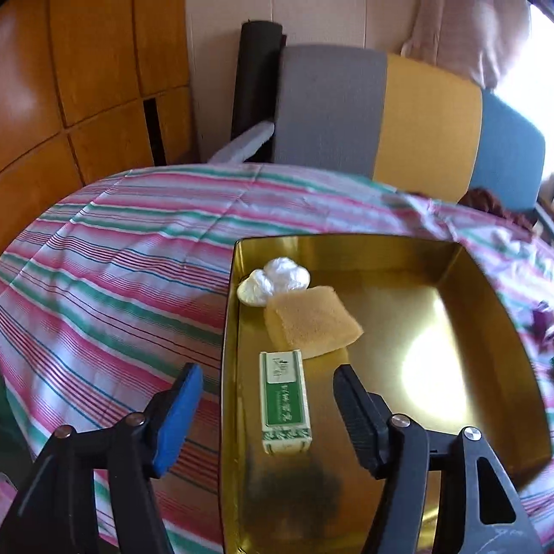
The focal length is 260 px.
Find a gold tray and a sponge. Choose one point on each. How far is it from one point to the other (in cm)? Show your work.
Gold tray: pixel (440, 349), depth: about 22.3 cm
Sponge: pixel (312, 322), depth: about 21.1 cm
Gap in the image plane: about 14.5 cm
Depth gap = 22.3 - 21.1 = 1.2 cm
Distance = sqrt(gap in the image plane^2 + depth gap^2) = sqrt(14.5^2 + 1.2^2) = 14.5 cm
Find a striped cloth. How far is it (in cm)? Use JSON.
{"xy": [96, 304], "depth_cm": 26.9}
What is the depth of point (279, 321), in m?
0.212
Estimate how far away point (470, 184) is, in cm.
68.1
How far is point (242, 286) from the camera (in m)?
0.240
